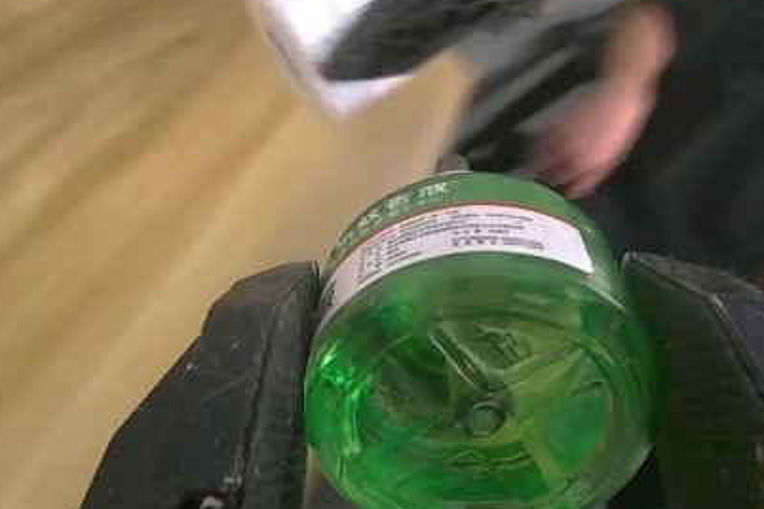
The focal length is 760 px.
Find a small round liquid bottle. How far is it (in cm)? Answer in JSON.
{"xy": [474, 365], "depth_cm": 8.3}
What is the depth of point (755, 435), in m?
0.06
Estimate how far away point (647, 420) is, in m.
0.09
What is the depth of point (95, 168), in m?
0.34
